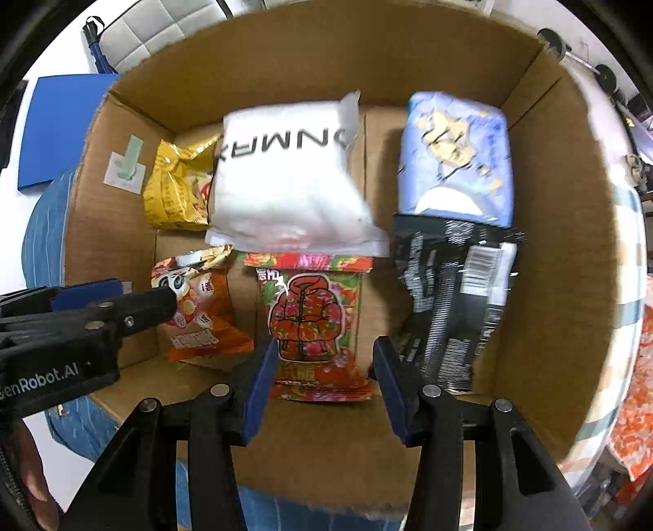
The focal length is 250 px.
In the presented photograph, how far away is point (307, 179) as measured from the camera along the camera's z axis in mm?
122

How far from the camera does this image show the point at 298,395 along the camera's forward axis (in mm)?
170

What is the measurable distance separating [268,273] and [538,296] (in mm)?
183

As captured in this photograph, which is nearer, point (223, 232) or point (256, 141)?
point (256, 141)

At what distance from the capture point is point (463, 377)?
13.9 cm

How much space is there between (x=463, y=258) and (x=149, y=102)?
25.8cm

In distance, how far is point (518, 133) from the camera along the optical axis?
0.413ft

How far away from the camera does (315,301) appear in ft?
0.525

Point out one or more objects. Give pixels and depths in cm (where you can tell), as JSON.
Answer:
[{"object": "cardboard box", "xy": [543, 123]}, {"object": "white pouch", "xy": [286, 180], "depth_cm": 12.3}, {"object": "red floral packet", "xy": [316, 327], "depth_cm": 16.2}, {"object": "blue tissue pack", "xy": [457, 159], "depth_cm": 11.0}, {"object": "black bag", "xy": [453, 298], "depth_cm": 12.4}]

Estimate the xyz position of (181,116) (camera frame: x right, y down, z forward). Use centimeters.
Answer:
(-12.5, -14.2, 16.3)

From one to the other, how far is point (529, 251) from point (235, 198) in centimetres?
19.7

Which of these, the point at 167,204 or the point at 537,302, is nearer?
the point at 537,302

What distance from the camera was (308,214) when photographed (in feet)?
0.417

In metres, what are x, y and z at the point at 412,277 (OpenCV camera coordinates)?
(0.047, 0.000, 0.130)

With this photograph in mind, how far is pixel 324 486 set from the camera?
0.089m

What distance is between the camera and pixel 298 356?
166 millimetres

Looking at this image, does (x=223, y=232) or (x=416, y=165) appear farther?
(x=223, y=232)

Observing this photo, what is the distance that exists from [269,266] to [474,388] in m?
0.179
